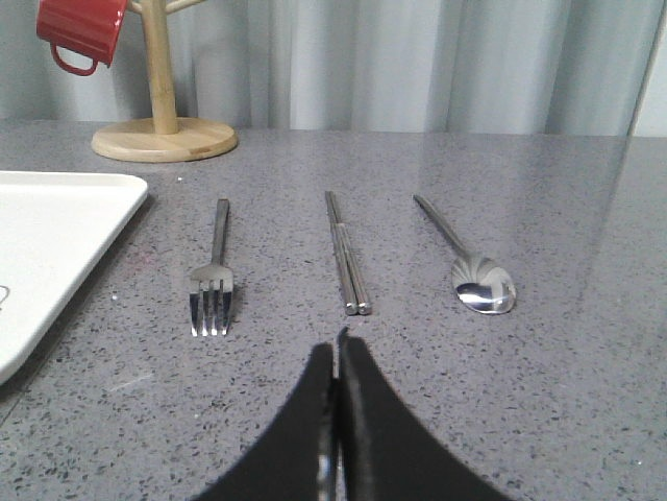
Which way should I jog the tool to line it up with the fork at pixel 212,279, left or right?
left
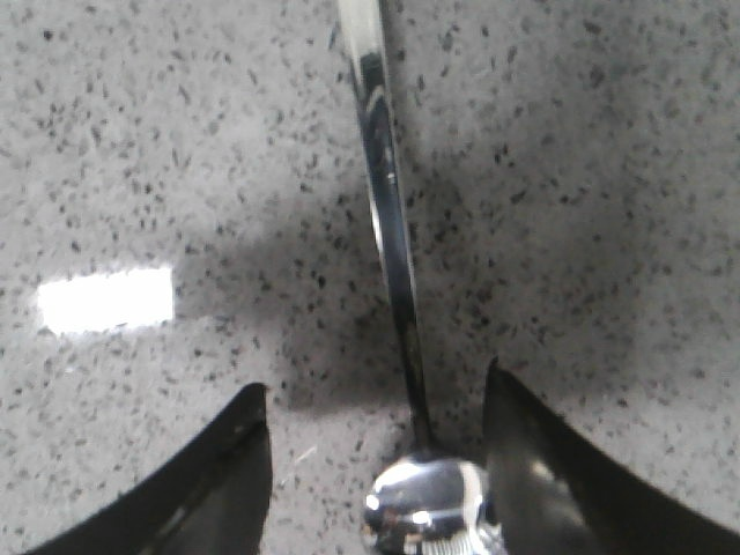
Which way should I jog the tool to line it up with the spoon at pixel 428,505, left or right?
right
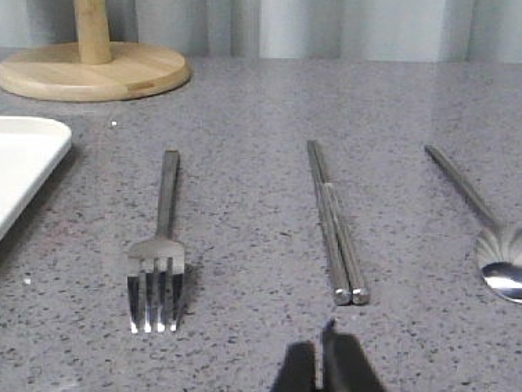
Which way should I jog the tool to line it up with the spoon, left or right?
right
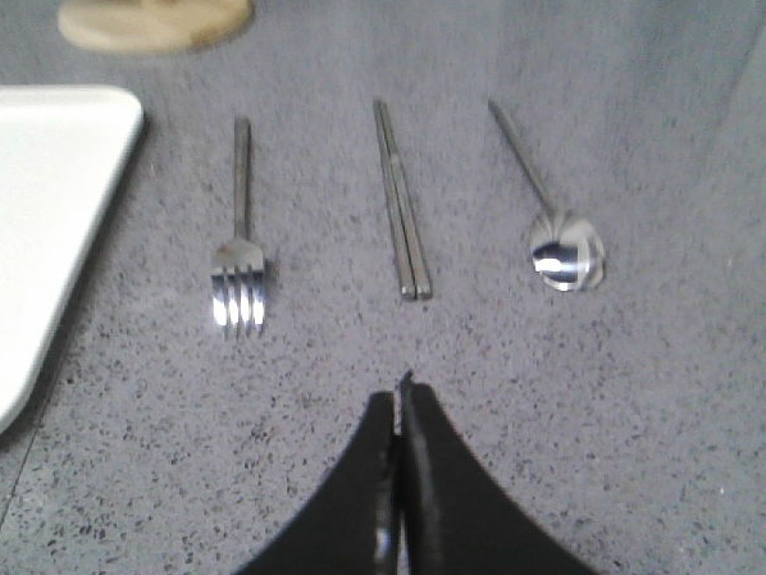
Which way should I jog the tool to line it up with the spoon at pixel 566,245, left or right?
right
